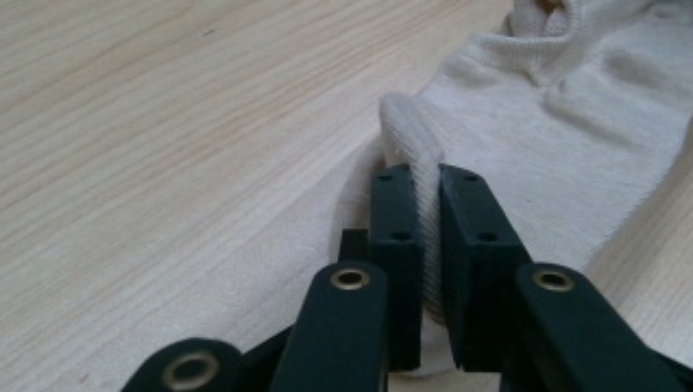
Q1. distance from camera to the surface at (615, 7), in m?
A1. 0.162 meters.

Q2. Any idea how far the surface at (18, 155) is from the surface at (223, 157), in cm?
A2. 7.6 centimeters.

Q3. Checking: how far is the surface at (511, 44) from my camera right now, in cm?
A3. 17.0 centimeters.

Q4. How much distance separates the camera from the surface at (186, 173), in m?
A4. 0.175 meters.

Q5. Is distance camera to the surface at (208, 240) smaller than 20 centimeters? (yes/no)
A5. Yes.

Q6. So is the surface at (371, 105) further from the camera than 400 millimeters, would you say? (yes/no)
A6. No.

